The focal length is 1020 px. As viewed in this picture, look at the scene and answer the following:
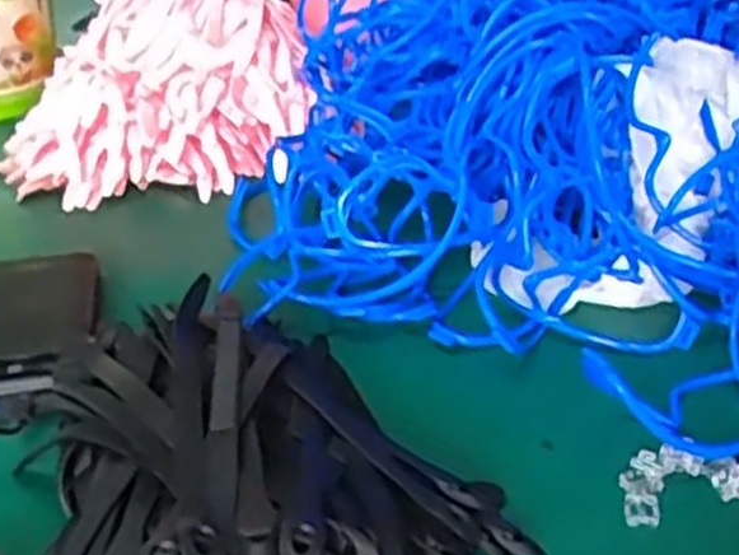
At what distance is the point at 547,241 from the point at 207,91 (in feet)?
1.060

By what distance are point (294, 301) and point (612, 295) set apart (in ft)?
0.686

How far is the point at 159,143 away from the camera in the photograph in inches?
33.06

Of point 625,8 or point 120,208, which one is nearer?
point 625,8

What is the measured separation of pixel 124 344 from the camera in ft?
1.845

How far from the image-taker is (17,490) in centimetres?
55.2

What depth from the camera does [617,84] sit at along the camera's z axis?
660mm

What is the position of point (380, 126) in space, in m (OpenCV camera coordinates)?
(0.010, -0.114, 0.784)

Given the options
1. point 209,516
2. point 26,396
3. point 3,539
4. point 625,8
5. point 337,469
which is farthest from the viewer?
point 625,8

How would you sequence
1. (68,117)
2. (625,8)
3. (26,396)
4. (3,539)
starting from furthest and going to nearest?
1. (68,117)
2. (625,8)
3. (26,396)
4. (3,539)

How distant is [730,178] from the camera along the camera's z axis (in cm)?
66.1

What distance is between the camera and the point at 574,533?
19.02 inches

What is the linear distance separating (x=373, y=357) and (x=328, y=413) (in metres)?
0.122

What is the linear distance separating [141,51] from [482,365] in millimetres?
461

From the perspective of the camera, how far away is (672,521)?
0.490 metres

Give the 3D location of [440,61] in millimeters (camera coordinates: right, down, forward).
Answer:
(61, -181, 863)

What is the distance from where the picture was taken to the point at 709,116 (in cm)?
65.3

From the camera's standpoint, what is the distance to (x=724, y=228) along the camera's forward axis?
639 millimetres

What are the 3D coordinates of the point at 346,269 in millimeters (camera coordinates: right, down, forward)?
(-15, -5, 704)

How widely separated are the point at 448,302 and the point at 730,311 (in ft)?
0.626

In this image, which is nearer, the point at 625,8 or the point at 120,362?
the point at 120,362

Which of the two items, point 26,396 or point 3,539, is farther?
point 26,396

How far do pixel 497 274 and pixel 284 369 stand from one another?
217 millimetres
